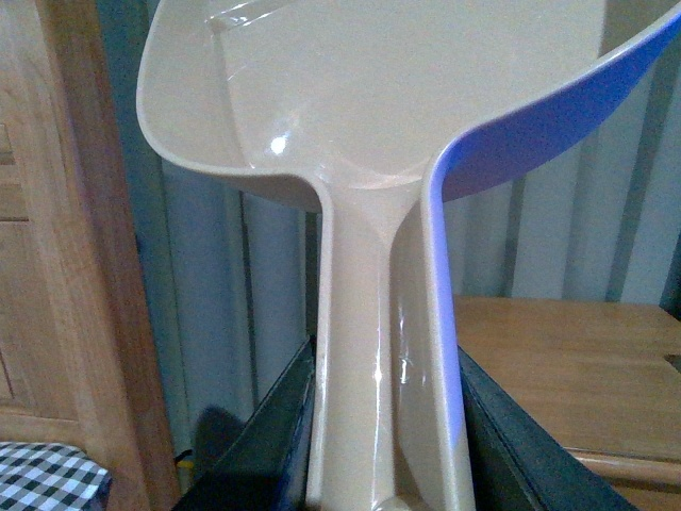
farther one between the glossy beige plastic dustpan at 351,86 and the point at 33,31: the point at 33,31
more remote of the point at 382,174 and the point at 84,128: the point at 84,128
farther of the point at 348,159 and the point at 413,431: the point at 348,159
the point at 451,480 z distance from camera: 0.07m
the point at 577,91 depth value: 0.09m
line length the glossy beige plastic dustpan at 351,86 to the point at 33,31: 0.29m
